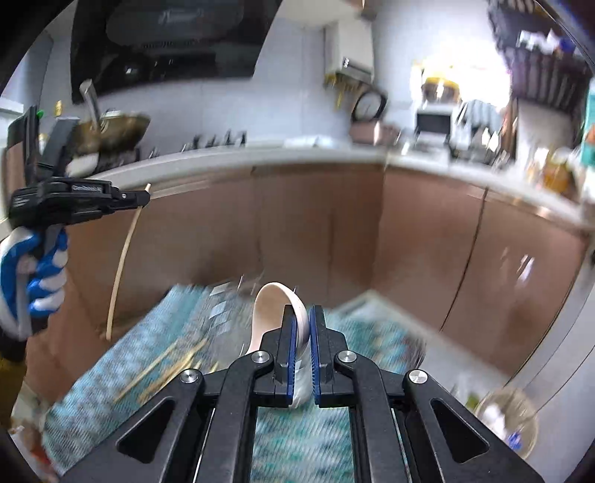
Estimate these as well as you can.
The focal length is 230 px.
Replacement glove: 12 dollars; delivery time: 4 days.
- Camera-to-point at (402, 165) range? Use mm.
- The point at (402, 165) sits about 822 millimeters away.
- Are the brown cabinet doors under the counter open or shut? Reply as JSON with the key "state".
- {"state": "shut"}
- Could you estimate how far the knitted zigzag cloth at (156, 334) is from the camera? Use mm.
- Approximately 402 millimeters.
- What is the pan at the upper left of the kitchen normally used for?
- It is normally used for cooking food on a stove.
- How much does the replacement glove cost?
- 12 dollars
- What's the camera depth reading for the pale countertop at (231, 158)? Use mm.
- It's 512 millimeters away.
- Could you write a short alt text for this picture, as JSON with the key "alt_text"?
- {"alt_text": "A black gripper holds a pale pink, rounded object in a kitchen with brown cabinets, while a blue-and-white gloved hand holds another black gripper at the left."}
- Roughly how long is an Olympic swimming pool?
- 50 metres
